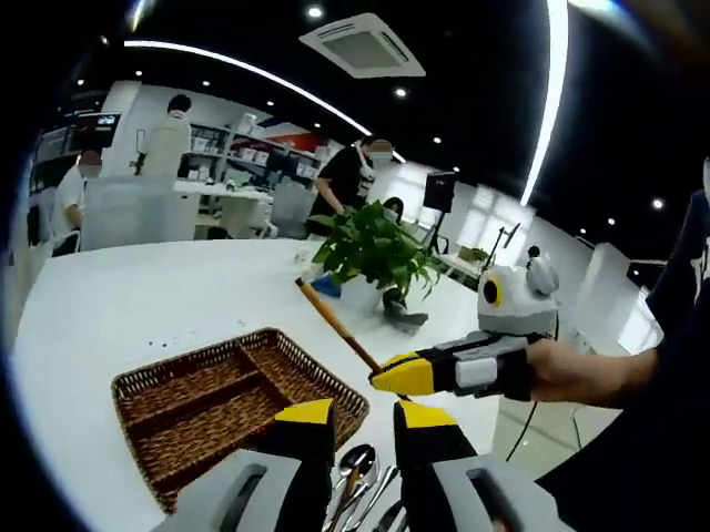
- Depth estimate for the spot at pixel (253, 439), please. (in centimetres) Number only.
= 23.7
- Along the viewing direction, how far away is the spot at pixel (185, 207)? (in centimetres) Number only.
= 179.0
- Is the spot at pixel (274, 124) further away from the camera than the spot at pixel (407, 254)? (Y/N)
= Y
- Quick one: depth of the spot at pixel (358, 262)? (in centimetres) Number only.
= 61.8
- quick check: the spot at pixel (362, 362) or the spot at pixel (408, 300) closer to cam?
= spot at pixel (362, 362)
